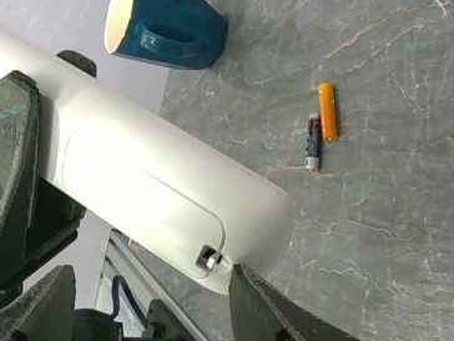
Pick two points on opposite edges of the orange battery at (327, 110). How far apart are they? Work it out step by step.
Physical span ≈ 4.4 cm
Opposite edges: (325, 82), (331, 141)
Apparent span = sqrt((331 - 325)^2 + (141 - 82)^2) = 59 px
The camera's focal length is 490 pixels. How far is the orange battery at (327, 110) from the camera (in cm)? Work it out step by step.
Depth = focal length * physical span / apparent span = 490 * 4.4 / 59 = 36.5 cm
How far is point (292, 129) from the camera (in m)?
0.392
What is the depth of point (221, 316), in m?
0.452
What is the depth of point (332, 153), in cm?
34.7
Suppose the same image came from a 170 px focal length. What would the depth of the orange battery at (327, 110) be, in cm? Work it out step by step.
Depth = focal length * physical span / apparent span = 170 * 4.4 / 59 = 12.7 cm
